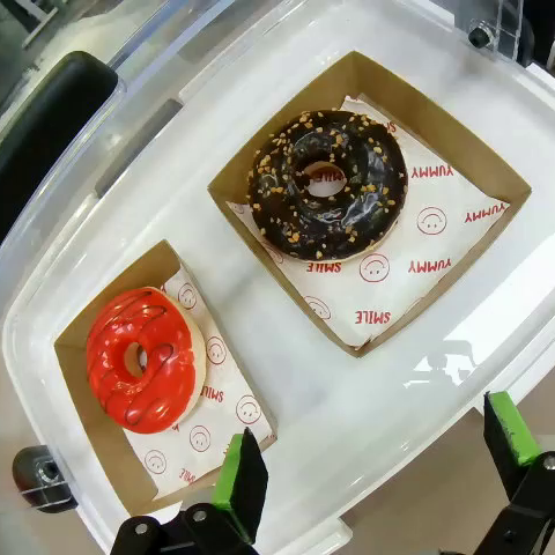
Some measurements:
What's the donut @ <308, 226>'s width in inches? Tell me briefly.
In reality, the donut @ <308, 226> is 3.6 inches wide.
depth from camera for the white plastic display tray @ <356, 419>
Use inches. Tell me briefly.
Measured from the camera, the white plastic display tray @ <356, 419> is 9.3 inches away.
